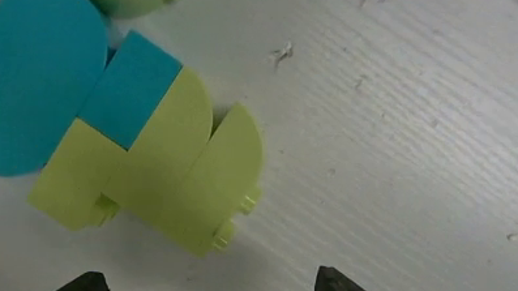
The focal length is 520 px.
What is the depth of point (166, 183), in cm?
16.2
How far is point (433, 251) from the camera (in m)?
0.195
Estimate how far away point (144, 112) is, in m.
0.158
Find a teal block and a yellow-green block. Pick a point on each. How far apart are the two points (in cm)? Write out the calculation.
Teal block: at (33, 67), depth: about 15.6 cm
Yellow-green block: at (71, 184), depth: about 16.2 cm
Difference in the image plane: about 3.7 cm
Depth difference = 16.2 - 15.6 = 0.6 cm
Total distance = sqrt(difference in the image plane^2 + depth difference^2) = sqrt(3.7^2 + 0.6^2) = 3.7 cm
